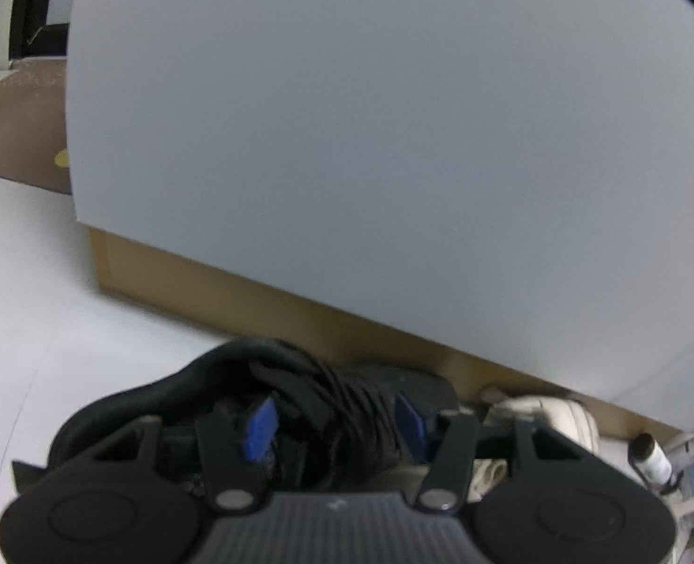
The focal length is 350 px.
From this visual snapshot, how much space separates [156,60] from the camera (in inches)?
3.67

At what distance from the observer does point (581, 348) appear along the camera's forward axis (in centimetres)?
19.7

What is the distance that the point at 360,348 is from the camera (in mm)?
223

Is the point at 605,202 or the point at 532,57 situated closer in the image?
the point at 532,57

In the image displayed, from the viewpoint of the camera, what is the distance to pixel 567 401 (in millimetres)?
239

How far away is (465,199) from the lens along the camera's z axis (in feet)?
0.430

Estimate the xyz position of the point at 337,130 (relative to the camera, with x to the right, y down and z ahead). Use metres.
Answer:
(-0.003, -0.054, 0.116)

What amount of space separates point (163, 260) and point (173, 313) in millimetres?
59

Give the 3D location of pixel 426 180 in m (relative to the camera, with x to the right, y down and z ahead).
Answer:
(0.030, -0.039, 0.127)

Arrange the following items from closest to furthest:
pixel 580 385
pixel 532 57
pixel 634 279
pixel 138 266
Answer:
pixel 532 57 < pixel 634 279 < pixel 138 266 < pixel 580 385

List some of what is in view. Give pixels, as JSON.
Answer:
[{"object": "black soft trainer", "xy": [340, 397]}]

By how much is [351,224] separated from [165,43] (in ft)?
0.350

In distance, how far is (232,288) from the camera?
193 mm

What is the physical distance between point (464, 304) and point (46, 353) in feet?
0.898

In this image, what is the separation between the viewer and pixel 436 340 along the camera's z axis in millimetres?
203

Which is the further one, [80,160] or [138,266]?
[138,266]

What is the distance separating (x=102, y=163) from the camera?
0.126m

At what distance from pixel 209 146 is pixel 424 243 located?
0.099 m
